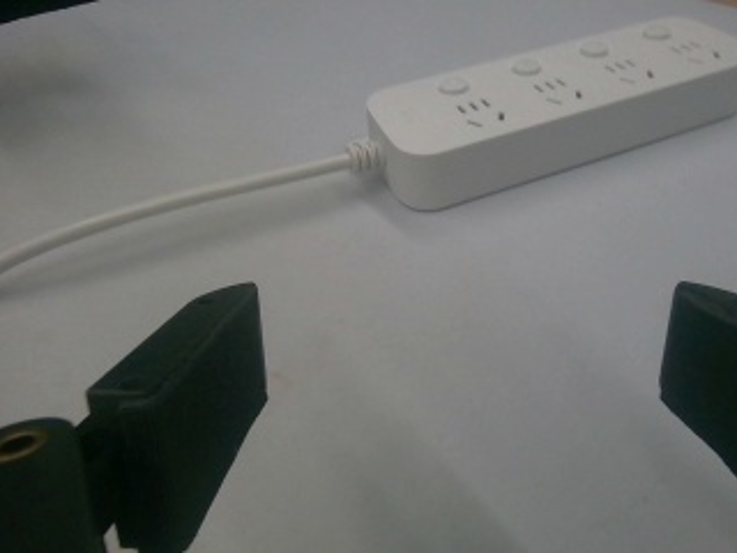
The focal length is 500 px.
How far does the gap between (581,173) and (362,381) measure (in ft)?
0.49

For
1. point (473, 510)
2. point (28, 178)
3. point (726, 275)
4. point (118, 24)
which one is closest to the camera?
point (473, 510)

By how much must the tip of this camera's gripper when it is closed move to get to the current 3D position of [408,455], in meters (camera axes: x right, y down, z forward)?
(-0.005, 0.048, 0.042)

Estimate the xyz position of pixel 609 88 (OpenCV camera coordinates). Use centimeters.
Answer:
(11.4, -8.9, 22.8)

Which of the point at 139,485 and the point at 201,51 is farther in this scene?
the point at 201,51

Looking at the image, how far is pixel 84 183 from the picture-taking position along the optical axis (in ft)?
0.92

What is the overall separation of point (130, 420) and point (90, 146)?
0.30m

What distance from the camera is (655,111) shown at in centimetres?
23.1

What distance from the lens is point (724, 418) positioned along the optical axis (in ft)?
0.25

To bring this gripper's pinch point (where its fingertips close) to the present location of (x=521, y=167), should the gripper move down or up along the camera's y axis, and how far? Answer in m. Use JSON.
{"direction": "up", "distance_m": 0.057}

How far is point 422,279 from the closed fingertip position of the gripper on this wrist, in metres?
0.09

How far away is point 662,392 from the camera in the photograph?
9.1 cm

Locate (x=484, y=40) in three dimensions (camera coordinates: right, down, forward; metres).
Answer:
(0.084, -0.170, 0.353)

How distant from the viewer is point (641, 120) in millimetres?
233

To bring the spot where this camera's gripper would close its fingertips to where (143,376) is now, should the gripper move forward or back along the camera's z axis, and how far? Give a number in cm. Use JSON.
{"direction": "back", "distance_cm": 4.3}

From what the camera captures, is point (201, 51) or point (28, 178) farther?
point (201, 51)

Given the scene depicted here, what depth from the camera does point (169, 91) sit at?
0.35 m

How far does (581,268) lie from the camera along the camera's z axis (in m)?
0.20

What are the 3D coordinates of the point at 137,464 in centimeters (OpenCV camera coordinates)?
(-2.8, 2.3, 6.3)

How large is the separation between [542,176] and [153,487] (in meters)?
0.22

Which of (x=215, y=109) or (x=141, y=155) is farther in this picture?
(x=215, y=109)

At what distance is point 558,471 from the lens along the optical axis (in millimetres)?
144

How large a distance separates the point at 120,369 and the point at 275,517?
0.10 meters

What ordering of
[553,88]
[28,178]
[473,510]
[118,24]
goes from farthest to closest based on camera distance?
1. [118,24]
2. [28,178]
3. [553,88]
4. [473,510]

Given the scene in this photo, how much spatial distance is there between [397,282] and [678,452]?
0.371ft

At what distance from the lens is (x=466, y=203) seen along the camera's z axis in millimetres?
231

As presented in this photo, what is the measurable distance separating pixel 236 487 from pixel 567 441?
0.10 metres
